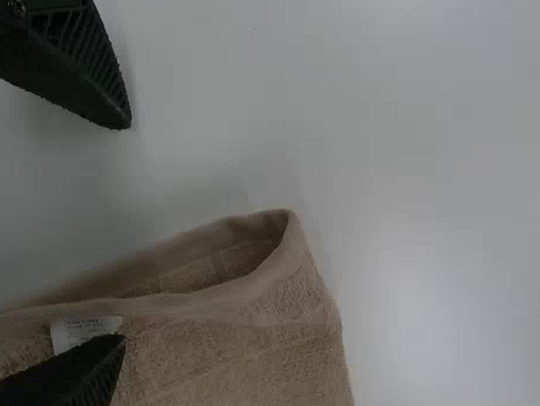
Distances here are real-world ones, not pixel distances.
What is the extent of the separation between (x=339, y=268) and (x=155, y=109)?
125 mm

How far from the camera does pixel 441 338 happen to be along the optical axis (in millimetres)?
290

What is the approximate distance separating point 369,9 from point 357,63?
0.028m

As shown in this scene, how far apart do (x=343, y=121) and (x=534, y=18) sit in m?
0.141

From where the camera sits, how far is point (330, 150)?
24.7cm

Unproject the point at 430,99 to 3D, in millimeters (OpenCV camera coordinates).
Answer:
(89, -58, 253)

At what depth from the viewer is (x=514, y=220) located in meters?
0.297

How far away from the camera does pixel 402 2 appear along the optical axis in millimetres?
241

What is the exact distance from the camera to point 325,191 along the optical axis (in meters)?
0.248

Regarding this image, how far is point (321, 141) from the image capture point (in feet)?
0.806

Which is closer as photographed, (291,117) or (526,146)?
(291,117)

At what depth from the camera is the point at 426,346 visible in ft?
0.940

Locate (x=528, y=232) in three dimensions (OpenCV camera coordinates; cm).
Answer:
(18.0, 2.1, 30.6)

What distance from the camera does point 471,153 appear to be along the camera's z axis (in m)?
0.270

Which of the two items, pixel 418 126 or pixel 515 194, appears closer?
pixel 418 126

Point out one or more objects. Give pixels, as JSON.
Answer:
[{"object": "towel", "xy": [236, 397]}]

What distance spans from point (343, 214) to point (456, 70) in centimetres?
10.3
